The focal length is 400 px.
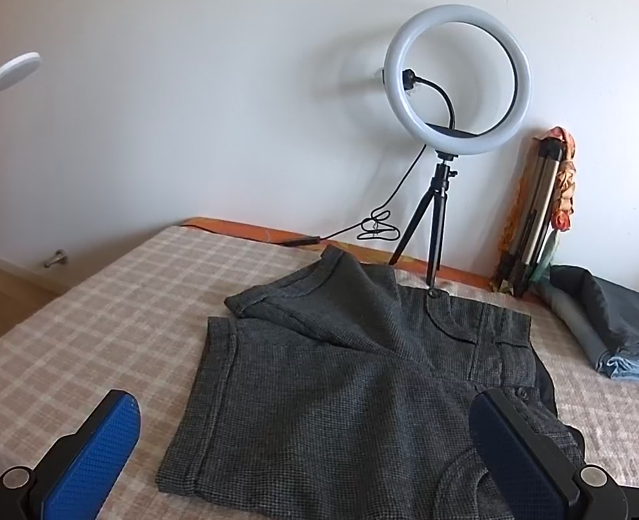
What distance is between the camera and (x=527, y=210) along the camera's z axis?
2.092 ft

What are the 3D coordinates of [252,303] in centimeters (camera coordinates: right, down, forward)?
(-7.3, 4.7, 42.6)

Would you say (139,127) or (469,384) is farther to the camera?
(139,127)

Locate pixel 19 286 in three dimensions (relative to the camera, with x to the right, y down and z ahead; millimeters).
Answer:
(-904, 70, 945)

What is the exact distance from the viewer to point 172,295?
45.5 cm

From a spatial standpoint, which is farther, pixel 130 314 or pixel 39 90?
pixel 39 90

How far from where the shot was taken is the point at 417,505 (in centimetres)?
22.3

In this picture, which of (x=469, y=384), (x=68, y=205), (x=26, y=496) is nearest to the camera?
(x=26, y=496)

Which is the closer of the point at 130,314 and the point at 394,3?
the point at 130,314

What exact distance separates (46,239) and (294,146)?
0.79 m

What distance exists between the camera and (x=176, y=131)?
0.75 meters

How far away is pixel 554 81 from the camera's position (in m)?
0.57

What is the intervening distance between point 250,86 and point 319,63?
138 millimetres

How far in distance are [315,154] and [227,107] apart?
0.20 metres

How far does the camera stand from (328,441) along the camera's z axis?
27.4cm

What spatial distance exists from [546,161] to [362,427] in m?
0.56

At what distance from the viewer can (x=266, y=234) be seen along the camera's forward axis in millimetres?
756

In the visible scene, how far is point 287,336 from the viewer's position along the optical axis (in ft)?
1.30

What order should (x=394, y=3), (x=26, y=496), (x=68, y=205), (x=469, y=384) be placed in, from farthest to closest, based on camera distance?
1. (x=68, y=205)
2. (x=394, y=3)
3. (x=469, y=384)
4. (x=26, y=496)

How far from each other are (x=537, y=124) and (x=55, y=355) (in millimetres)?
787

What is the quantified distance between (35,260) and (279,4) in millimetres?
1001

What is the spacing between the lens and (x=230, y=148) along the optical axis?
741 millimetres

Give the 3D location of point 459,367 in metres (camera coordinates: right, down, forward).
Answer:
(0.149, 0.113, 0.393)
